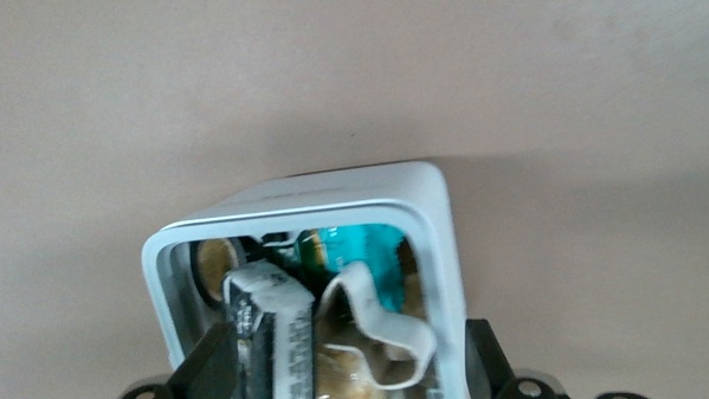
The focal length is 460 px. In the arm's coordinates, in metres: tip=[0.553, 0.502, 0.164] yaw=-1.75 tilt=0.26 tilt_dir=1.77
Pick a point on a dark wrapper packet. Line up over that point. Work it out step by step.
Dark wrapper packet: at (269, 307)
Spot straight below the gripper: (377, 285)
Offset right in the image ≈ -0.045 m
Offset up in the image ≈ -0.007 m
Image right, in the arm's axes = (cos(yaw), sin(yaw)) = (cos(-1.75), sin(-1.75)) = (-0.178, -0.984)
Image up, in the arm's axes = (-sin(yaw), cos(yaw)) = (0.984, -0.178)
Move = offset right · image right + offset up · image up = -0.045 · (-0.178, -0.984) + (-0.007) · (0.984, -0.178) = (0.001, 0.046) m
Target = tip + move = (0.553, 0.502) + (0.001, 0.046) = (0.554, 0.548) m
Length of the move = √(0.001² + 0.046²) = 0.046 m
Already lined up (within 0.02 m)? 0.046 ≥ 0.02, so no
